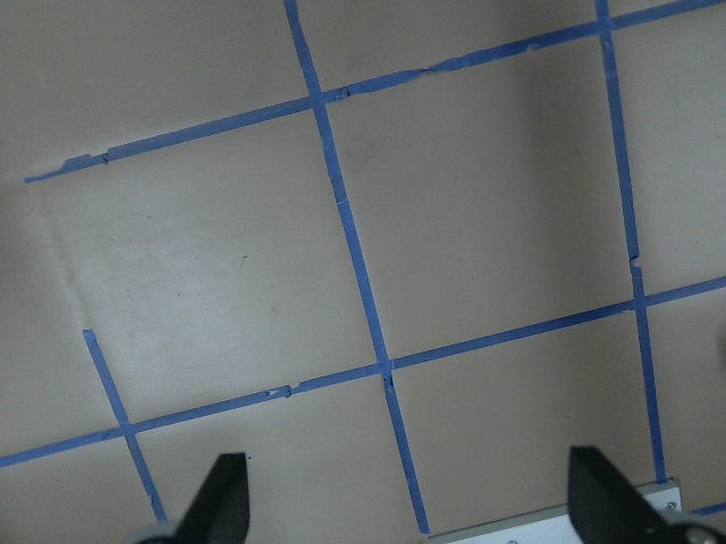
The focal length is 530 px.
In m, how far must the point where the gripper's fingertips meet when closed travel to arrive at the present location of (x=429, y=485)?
0.39

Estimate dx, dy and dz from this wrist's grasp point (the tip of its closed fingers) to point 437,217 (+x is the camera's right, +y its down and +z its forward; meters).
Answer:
(0.050, -0.105, 0.295)

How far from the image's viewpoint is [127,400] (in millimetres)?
486

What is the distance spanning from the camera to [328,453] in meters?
0.51

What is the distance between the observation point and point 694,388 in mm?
503

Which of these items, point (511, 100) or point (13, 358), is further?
point (13, 358)

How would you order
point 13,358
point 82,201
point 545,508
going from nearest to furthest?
point 82,201 → point 13,358 → point 545,508

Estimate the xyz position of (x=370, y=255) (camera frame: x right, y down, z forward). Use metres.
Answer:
(0.004, -0.014, 0.461)

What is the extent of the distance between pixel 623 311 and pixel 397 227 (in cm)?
22.2

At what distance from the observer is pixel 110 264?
1.493 ft

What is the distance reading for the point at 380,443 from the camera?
505mm

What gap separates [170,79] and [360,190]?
0.575 feet

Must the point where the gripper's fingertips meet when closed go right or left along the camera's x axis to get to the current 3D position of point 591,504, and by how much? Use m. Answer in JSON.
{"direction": "right", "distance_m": 0.044}

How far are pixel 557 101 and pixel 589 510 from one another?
0.38 meters

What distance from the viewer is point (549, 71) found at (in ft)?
1.41

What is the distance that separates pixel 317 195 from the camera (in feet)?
1.47

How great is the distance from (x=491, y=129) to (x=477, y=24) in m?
0.08

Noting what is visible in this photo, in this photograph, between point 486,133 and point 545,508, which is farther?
point 545,508

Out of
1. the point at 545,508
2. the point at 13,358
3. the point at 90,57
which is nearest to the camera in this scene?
the point at 90,57

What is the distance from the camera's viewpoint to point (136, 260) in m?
0.46

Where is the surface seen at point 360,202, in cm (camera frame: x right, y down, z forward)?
(-0.4, -6.0, 45.0)

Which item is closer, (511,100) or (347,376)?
(511,100)

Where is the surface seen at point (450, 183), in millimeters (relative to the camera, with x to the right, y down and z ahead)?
(73, -76, 448)

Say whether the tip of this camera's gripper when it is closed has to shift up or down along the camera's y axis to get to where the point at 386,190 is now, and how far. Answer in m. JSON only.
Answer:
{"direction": "up", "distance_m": 0.127}

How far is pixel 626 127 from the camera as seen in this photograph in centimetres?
44.2

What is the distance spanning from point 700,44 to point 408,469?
452mm

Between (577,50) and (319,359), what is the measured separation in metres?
0.34
